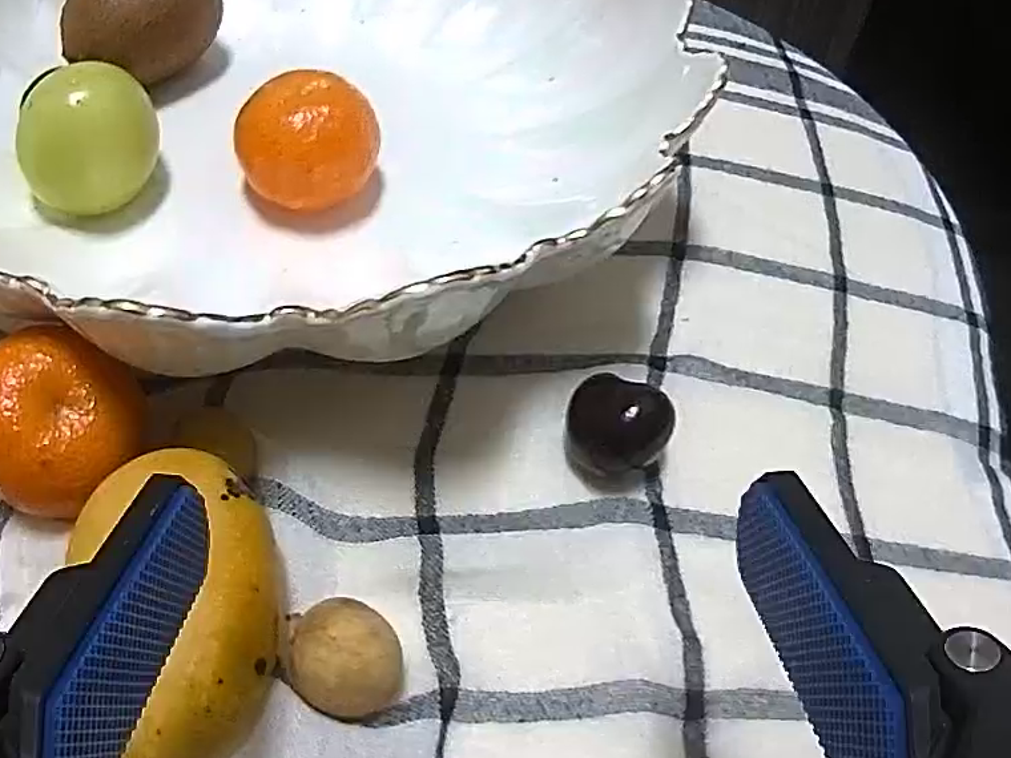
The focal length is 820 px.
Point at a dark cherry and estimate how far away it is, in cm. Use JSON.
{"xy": [620, 424], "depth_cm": 20.5}
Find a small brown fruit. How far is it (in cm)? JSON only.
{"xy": [343, 658], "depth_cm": 15.4}
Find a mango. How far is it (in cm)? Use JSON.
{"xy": [228, 623], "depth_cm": 14.7}
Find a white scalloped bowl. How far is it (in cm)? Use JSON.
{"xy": [538, 9], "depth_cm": 32.4}
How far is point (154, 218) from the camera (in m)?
0.25
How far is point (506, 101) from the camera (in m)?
0.31
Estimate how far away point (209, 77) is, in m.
0.31
